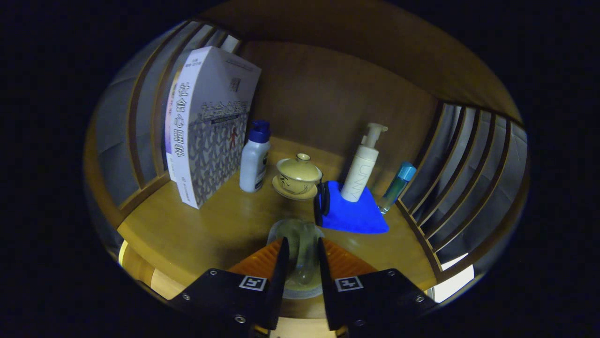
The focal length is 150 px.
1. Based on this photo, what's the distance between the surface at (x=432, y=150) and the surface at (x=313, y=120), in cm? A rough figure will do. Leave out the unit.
30
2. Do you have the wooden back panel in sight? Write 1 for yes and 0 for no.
1
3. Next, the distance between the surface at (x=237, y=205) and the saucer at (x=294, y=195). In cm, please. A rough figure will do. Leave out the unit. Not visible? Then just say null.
10
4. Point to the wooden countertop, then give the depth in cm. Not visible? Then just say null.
(x=206, y=225), 17 centimeters
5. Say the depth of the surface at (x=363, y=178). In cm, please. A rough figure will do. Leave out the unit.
27
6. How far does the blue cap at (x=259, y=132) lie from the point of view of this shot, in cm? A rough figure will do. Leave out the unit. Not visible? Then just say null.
21
